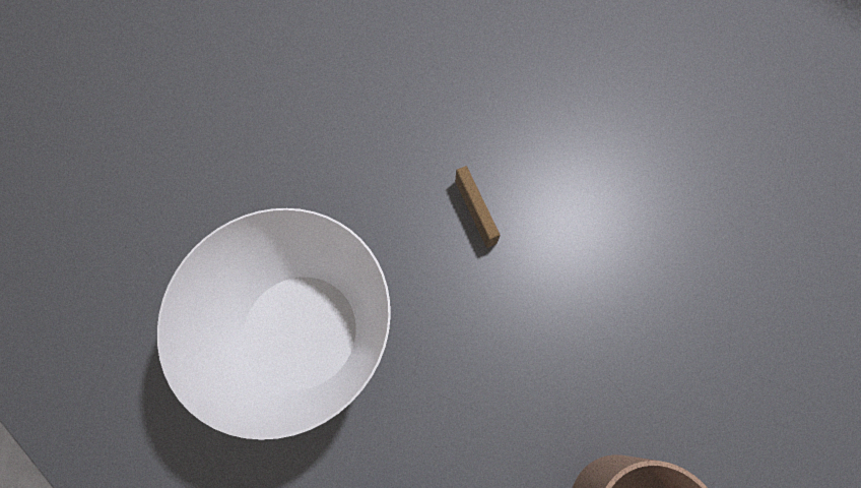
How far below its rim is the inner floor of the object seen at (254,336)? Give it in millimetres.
68

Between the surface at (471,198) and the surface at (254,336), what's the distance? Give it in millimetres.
207

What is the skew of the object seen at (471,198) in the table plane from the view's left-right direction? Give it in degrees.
67

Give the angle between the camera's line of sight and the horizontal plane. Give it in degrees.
71

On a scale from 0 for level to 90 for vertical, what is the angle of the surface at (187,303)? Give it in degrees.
69

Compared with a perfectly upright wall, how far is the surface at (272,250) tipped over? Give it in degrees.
27

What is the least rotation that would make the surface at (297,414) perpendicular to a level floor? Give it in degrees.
25

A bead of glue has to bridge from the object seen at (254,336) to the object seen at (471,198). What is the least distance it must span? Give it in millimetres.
102

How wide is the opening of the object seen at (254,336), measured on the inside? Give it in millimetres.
152

